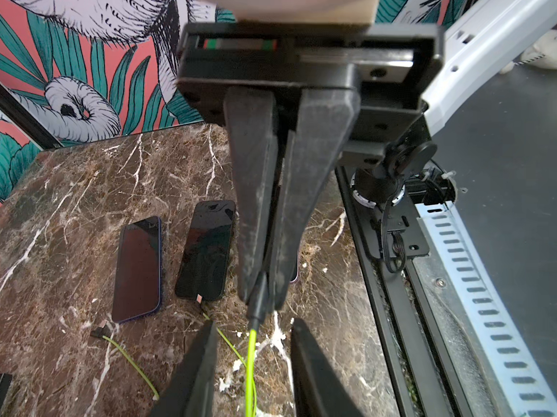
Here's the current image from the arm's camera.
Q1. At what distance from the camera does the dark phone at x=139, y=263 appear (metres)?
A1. Close to 0.373 m.

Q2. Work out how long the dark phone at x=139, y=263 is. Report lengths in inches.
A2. Roughly 5.7 in at its longest.

